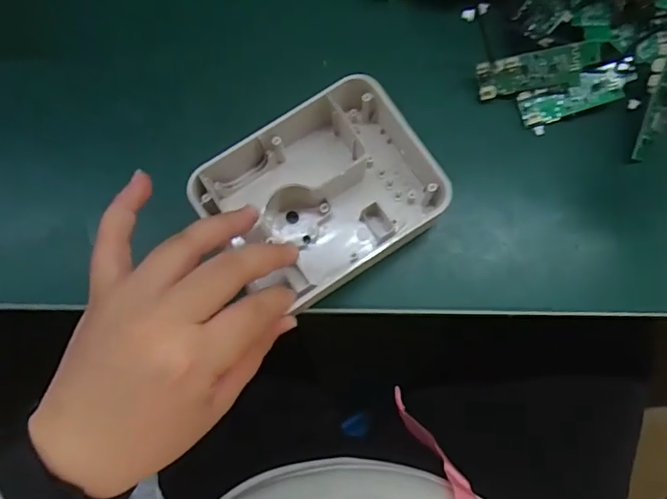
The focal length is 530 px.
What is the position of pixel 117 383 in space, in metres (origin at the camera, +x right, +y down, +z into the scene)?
(-0.098, 0.061, 0.239)

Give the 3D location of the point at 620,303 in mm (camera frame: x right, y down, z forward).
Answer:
(181, 34, 333)

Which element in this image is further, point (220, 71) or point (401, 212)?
point (220, 71)

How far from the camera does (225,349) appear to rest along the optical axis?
23.9cm

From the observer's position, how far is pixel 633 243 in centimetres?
33.8

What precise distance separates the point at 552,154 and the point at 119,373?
28.7 centimetres

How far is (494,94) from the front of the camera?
344 millimetres

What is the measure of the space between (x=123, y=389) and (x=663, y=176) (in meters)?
0.343

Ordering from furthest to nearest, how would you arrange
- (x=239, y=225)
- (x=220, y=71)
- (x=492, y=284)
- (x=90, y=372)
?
(x=220, y=71), (x=492, y=284), (x=239, y=225), (x=90, y=372)

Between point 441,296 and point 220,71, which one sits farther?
point 220,71

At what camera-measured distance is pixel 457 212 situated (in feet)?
1.092

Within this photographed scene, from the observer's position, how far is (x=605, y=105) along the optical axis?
1.112 feet

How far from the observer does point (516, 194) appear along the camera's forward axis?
34.0 cm

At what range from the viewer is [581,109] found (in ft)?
1.108

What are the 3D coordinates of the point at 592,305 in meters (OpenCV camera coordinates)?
(0.163, 0.035, 0.331)

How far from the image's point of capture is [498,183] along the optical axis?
1.111 ft

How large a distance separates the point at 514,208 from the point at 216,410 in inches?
8.59

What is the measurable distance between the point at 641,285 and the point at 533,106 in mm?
133

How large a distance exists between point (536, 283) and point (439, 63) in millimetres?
163

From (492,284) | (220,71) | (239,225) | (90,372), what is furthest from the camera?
(220,71)

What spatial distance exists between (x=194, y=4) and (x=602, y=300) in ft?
1.261

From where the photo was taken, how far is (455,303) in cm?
33.0
